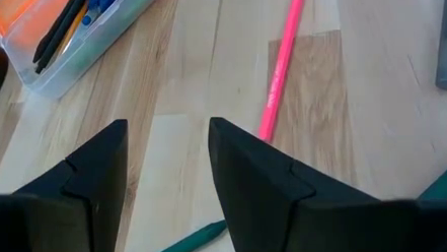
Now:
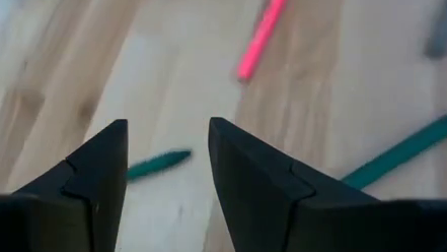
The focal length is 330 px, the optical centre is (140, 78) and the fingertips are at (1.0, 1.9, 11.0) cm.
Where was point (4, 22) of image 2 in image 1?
[47, 119]
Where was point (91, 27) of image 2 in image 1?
[121, 112]
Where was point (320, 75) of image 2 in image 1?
[338, 125]
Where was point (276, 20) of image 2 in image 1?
[284, 79]
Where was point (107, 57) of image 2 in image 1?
[139, 138]
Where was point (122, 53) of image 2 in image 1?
[151, 132]
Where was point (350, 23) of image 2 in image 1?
[354, 69]
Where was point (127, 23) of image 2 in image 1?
[152, 104]
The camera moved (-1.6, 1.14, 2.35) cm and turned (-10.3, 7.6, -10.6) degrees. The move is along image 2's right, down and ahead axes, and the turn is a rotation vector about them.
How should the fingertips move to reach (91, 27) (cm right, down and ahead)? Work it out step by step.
Same point in image 1: (121, 112)
Lens distortion: small
Without the rotation = (121, 112) rotated by (10.3, -7.6, 10.6) degrees = (76, 45)
Parallax in y = 45 - 27 = 18 px
Pixels from centre = 45 - 78 = -33 px
Depth = (focal length * move down - pixels from centre * move ahead) / parallax = (330 * 1.14 - (-33) * 2.35) / 18 = (376.2 - (-77.55)) / 18 = 453.75 / 18 = 25.2 cm
Right of the camera = (x - centre x) * depth / focal length = (91 - 140) * 25.2 / 330 = -3.7 cm
Down from the camera = (y - centre y) * depth / focal length = (27 - 78) * 25.2 / 330 = -3.9 cm
Offset = (right, down, depth) - fingertips = (-3.7, -3.9, 25.2) - (1.0, 1.9, 11.0) = (-4.7, -5.8, 14.2) cm
Between the fingers? no
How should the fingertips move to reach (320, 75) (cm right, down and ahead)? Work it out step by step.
Same point in image 1: (338, 125)
Lens distortion: small
Without the rotation = (338, 125) rotated by (10.3, -7.6, 10.6) degrees = (274, 93)
Parallax in x = 274 - 320 = -46 px
Pixels from centre = 274 - 140 = 134 px
Depth = (focal length * move right - pixels from centre * move ahead) / parallax = (330 * (-1.6) - 134 * 2.35) / (-46) = (-528 - 314.9) / (-46) = -842.9 / (-46) = 18.3 cm
Right of the camera = (x - centre x) * depth / focal length = (320 - 140) * 18.3 / 330 = 10.0 cm
Down from the camera = (y - centre y) * depth / focal length = (75 - 78) * 18.3 / 330 = -0.2 cm
Offset = (right, down, depth) - fingertips = (10.0, -0.2, 18.3) - (1.0, 1.9, 11.0) = (9.0, -2.1, 7.3) cm
Between the fingers? no
